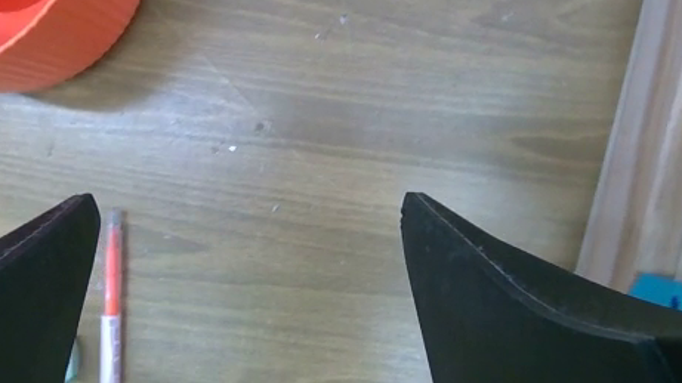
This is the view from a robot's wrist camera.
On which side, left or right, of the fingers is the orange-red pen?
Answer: left
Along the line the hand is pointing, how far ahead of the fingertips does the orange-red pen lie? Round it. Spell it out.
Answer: two centimetres
